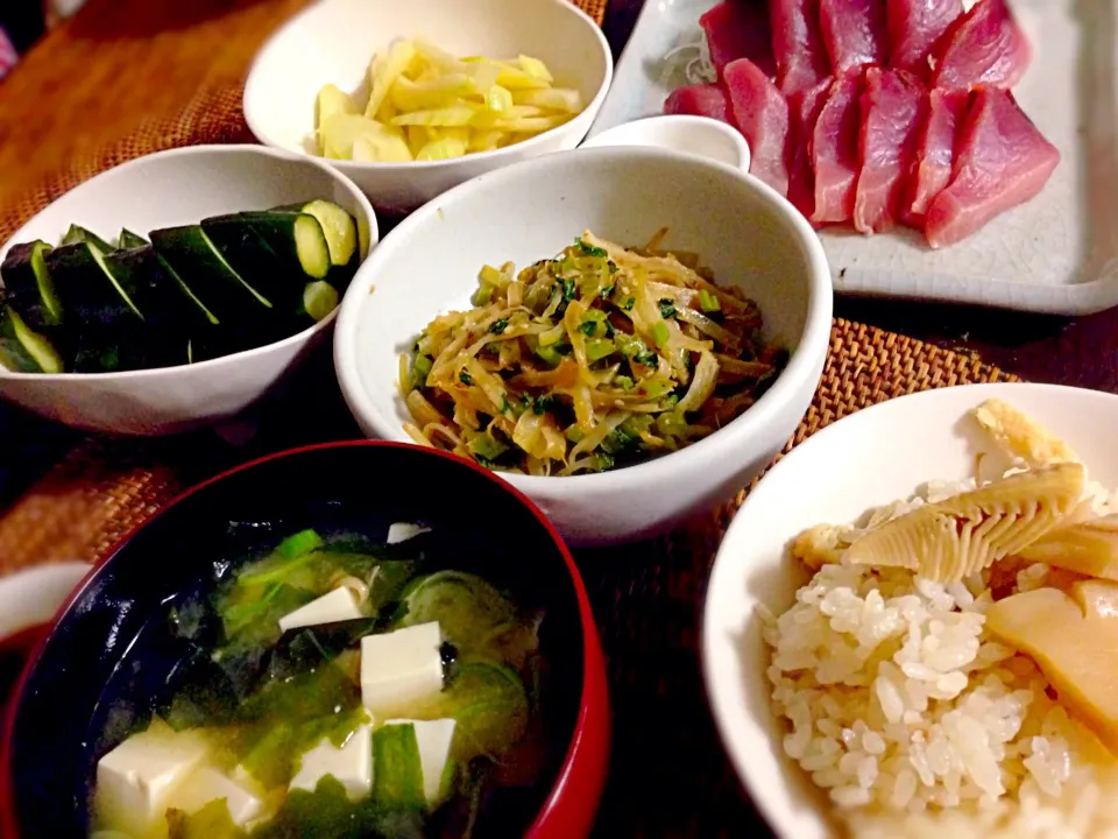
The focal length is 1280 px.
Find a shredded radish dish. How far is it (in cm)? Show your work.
Position in the image: (588, 362)
Edges: (403, 394), (780, 349)
Apparent span = √((780 - 403)² + (394 - 349)²) = 380 px
True span ≈ 11.4 cm
Distance = focal length × true span / apparent span = 1280 × 11.4 / 380 = 38.4 cm
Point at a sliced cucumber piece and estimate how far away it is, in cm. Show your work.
Position in the image: (209, 274)
Edges: (158, 230), (254, 318)
Apparent span = √((254 - 158)² + (318 - 230)²) = 130 px
True span ≈ 4.1 cm
Distance = focal length × true span / apparent span = 1280 × 4.1 / 130 = 40.4 cm
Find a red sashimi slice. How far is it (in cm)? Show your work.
Position in the image: (886, 145)
Edges: (872, 232), (898, 70)
Apparent span = √((898 - 872)² + (232 - 70)²) = 164 px
True span ≈ 6.4 cm
Distance = focal length × true span / apparent span = 1280 × 6.4 / 164 = 50.0 cm
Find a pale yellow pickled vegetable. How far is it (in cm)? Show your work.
Position in the image: (440, 105)
Edges: (315, 119), (578, 91)
Apparent span = √((578 - 315)² + (119 - 91)²) = 264 px
True span ≈ 10.0 cm
Distance = focal length × true span / apparent span = 1280 × 10.0 / 264 = 48.5 cm
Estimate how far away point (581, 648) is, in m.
0.289
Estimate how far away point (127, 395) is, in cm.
38.1
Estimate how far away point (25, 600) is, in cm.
32.2
